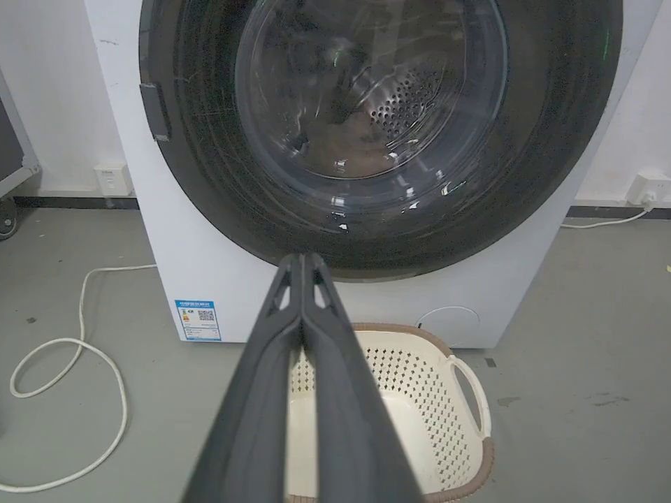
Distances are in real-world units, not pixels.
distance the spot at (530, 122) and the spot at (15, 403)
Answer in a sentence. The distance of the spot at (530, 122) from the spot at (15, 403) is about 90.0cm.
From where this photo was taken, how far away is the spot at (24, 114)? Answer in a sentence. The range from the camera to the spot at (24, 114) is 88.1cm.
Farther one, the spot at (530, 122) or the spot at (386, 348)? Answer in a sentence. Out of the spot at (530, 122) and the spot at (386, 348), the one further from the camera is the spot at (386, 348).
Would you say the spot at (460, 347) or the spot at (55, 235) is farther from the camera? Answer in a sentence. In terms of distance to the camera, between the spot at (460, 347) and the spot at (55, 235) the larger belongs to the spot at (55, 235).
